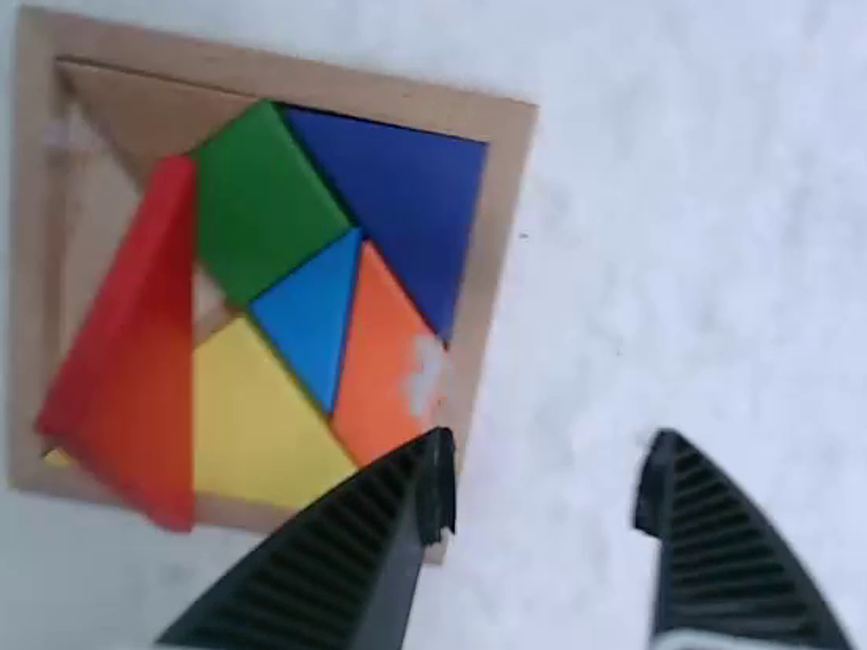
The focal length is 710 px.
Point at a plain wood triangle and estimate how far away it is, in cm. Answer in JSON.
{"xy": [151, 117], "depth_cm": 16.3}
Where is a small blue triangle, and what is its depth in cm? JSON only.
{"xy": [302, 310], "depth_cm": 17.2}
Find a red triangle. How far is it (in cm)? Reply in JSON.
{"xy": [117, 408], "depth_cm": 14.4}
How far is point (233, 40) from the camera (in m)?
0.168
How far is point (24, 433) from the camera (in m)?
0.184
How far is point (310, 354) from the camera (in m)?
0.175
